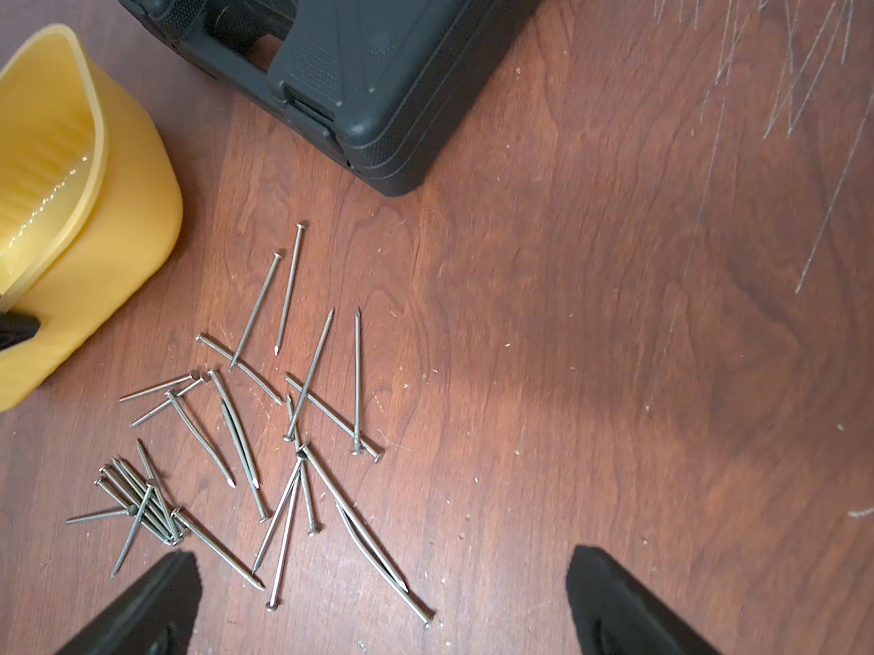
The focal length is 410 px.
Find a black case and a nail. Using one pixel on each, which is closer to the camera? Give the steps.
Black case: at (387, 59), depth ≈ 16.5 cm
Nail: at (274, 254), depth ≈ 25.0 cm
Comparison: 16.5 < 25.0
Closer: black case
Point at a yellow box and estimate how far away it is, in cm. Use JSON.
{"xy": [67, 234], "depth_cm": 21.0}
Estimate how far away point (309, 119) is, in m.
0.182
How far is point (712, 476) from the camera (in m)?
0.167
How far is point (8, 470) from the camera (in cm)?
32.3
